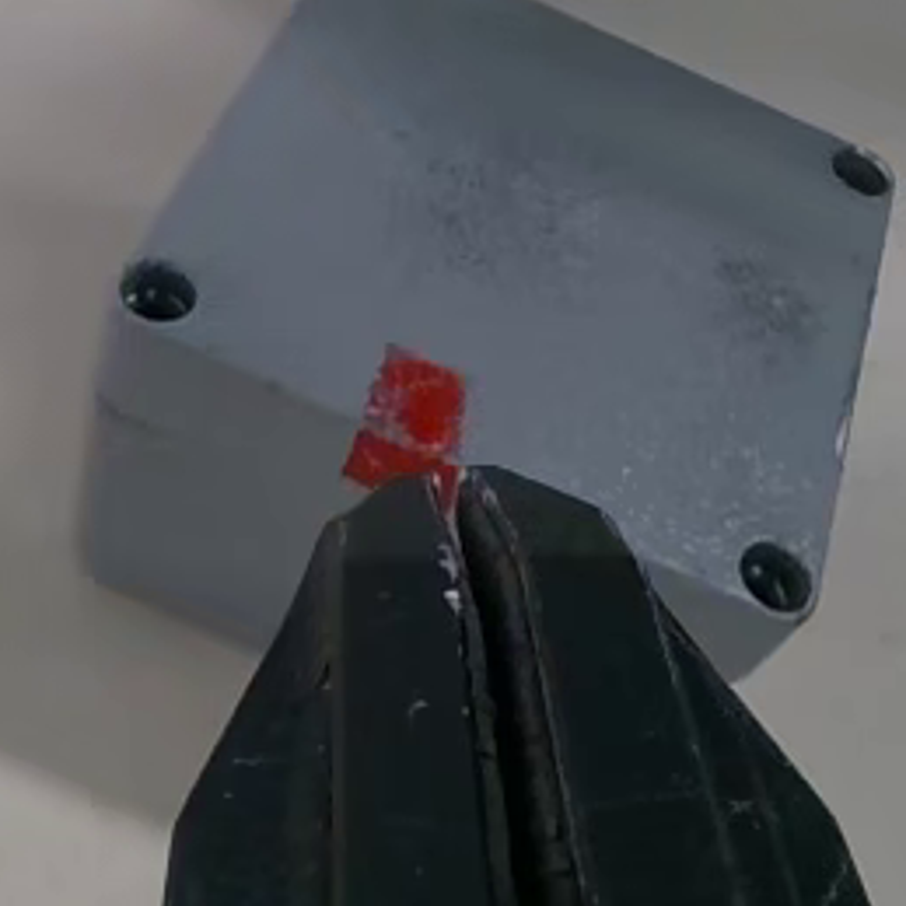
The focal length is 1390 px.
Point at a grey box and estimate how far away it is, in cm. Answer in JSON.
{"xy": [463, 180], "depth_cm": 14.9}
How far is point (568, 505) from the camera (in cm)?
8.3
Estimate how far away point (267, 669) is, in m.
0.075
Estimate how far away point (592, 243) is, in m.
0.149
